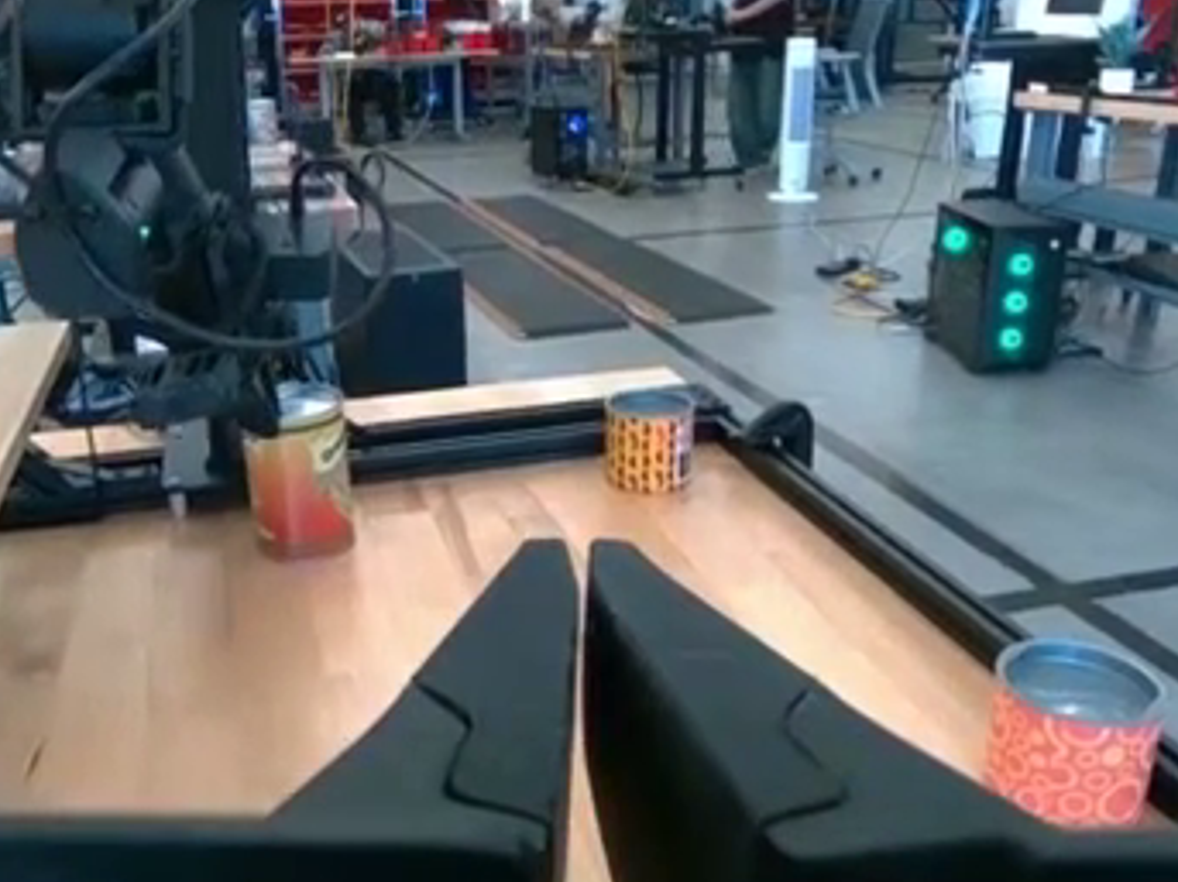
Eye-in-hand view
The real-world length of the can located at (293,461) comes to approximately 4.4 inches.
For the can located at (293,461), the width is 2.4 inches.
